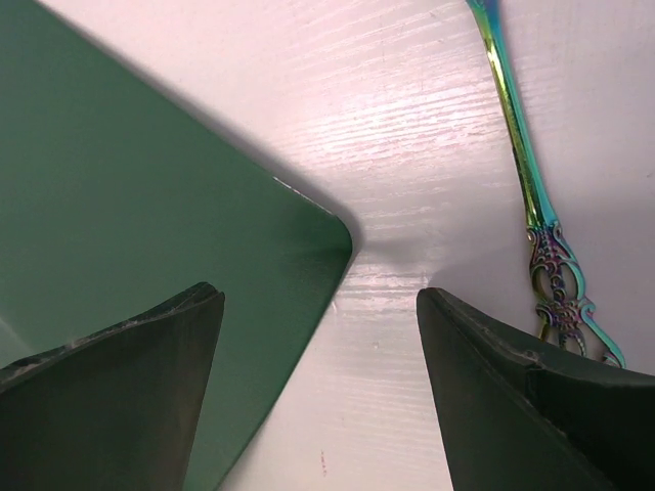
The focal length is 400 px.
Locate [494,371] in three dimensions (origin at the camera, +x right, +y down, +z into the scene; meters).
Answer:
(0.035, 0.027, 0.083)

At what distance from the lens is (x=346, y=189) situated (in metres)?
0.162

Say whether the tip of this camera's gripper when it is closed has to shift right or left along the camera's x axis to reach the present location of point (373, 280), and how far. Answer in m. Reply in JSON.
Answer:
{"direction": "right", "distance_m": 0.022}

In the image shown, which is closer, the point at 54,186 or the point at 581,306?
the point at 581,306

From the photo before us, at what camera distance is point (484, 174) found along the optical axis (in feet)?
0.442

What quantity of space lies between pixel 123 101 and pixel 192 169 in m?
0.057

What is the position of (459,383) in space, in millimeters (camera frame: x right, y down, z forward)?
(35, 36, 103)

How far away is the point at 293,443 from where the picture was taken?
0.220 meters

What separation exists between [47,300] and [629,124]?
1.243 ft

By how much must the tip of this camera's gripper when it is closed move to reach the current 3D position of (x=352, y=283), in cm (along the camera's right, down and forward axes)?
(1.4, -0.1, 2.3)

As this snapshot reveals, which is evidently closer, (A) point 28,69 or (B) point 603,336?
(B) point 603,336

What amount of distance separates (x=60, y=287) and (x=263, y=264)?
0.203 metres

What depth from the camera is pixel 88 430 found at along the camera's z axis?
67 millimetres

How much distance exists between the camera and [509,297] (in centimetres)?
14.2

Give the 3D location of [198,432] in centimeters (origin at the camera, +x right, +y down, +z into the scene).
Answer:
(-8.4, 12.5, 26.3)

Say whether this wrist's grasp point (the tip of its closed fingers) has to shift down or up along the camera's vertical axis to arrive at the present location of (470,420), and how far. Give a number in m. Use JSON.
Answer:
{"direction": "down", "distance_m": 0.024}

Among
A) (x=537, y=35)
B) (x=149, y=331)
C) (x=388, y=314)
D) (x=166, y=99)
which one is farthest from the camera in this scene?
(x=166, y=99)

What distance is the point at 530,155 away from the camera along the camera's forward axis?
0.408 ft

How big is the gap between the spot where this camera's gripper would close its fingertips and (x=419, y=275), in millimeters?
40

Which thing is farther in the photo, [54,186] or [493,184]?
[54,186]

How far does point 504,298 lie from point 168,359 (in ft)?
0.367

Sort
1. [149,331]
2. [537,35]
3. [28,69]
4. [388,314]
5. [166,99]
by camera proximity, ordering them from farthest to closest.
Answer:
[28,69], [166,99], [388,314], [537,35], [149,331]

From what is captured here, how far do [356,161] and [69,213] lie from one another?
21.6cm

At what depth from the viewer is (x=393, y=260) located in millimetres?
160

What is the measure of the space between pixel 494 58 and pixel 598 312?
3.44 inches

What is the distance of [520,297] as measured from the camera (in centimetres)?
14.0

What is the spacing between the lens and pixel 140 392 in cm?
8.5
